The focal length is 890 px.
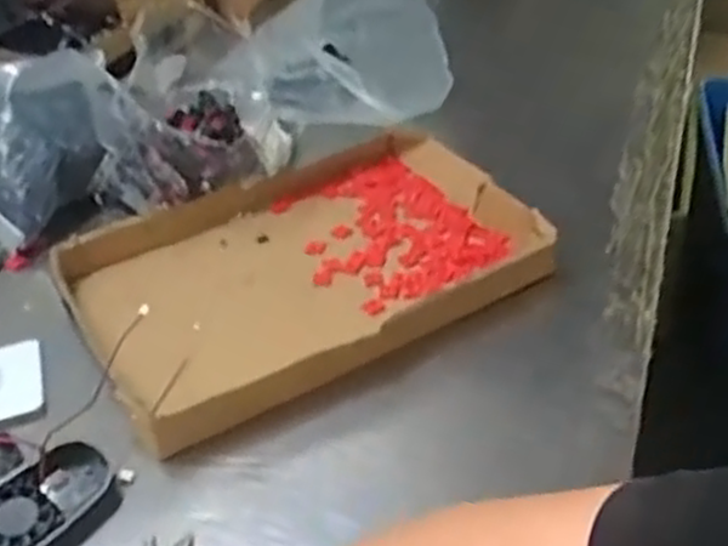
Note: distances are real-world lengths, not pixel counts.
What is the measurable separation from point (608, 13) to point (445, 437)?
1.108 m

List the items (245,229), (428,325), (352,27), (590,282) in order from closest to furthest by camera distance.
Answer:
(428,325) → (590,282) → (245,229) → (352,27)

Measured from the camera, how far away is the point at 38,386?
593 millimetres

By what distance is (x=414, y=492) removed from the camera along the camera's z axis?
19.88 inches

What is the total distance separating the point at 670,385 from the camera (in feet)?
5.461

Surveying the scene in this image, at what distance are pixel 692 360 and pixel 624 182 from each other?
39.01 inches

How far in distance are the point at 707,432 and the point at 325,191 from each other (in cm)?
117.8

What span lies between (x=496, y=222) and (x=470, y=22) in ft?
3.000

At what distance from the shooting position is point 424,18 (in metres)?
0.911

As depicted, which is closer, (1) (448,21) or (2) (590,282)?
(2) (590,282)

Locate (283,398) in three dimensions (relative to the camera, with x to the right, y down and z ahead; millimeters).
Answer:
(-50, 78, 549)

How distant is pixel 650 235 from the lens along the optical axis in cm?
68.2

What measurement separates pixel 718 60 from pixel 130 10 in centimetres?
174.9

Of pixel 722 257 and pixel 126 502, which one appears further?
pixel 722 257

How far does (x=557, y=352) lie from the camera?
1.909 ft

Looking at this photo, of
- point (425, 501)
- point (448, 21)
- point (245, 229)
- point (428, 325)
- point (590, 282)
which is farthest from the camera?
point (448, 21)

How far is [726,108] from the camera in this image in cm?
197.8

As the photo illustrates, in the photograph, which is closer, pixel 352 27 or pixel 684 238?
pixel 352 27

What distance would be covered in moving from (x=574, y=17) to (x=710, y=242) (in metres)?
0.444

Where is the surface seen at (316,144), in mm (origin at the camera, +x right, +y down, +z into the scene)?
(-48, -128, 894)

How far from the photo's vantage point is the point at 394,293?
64.2 centimetres

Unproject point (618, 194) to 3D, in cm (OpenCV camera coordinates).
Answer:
(20.7, -6.4, 73.6)

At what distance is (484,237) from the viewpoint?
0.684 meters
